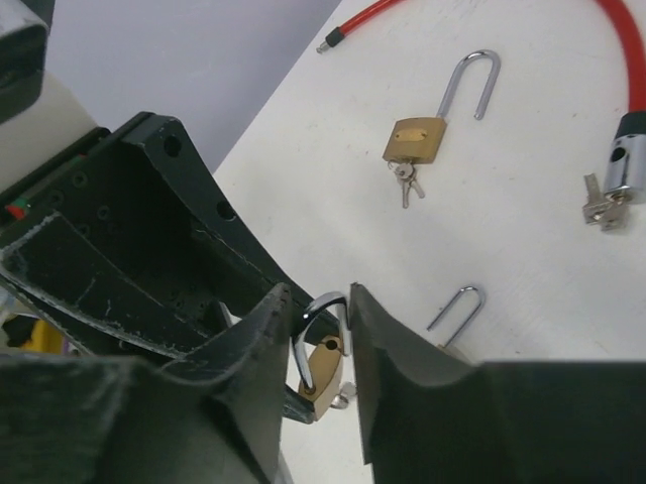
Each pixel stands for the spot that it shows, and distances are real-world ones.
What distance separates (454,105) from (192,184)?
0.324 m

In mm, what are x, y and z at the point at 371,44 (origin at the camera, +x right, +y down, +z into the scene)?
(64, -269, 524)

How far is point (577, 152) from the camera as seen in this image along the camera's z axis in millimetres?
297

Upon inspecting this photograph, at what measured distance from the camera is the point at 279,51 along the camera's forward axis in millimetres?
707

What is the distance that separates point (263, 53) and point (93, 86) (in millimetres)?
285

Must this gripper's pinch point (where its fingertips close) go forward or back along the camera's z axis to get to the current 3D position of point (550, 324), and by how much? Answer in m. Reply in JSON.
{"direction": "forward", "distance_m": 0.119}

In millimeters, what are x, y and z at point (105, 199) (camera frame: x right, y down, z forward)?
(-79, -16, 140)

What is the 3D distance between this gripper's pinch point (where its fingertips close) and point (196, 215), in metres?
0.056

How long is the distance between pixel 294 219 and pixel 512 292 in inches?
11.03

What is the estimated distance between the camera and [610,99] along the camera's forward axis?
0.969ft

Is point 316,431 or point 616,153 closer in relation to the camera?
point 616,153

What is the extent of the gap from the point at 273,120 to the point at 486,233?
0.419 meters

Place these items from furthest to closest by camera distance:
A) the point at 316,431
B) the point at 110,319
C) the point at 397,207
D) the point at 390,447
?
the point at 397,207 > the point at 316,431 > the point at 110,319 > the point at 390,447

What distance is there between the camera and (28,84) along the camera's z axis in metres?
0.121

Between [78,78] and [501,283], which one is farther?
[78,78]

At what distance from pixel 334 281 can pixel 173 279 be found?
250 mm

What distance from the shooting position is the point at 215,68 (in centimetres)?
67.6

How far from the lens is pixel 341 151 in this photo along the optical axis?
0.484 m

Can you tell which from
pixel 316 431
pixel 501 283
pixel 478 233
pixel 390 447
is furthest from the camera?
pixel 316 431

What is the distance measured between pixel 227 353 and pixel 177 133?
9.9 cm

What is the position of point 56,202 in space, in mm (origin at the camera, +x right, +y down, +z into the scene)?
(-87, -14, 126)

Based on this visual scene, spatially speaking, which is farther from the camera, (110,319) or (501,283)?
(501,283)

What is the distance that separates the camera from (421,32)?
46.6 centimetres

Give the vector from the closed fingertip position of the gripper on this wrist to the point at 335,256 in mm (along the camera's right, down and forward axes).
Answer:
(13, -5, 277)

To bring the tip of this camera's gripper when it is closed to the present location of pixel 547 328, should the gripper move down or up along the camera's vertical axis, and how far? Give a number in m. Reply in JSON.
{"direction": "down", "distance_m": 0.040}

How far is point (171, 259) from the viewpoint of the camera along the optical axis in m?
0.174

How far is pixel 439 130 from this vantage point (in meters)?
0.379
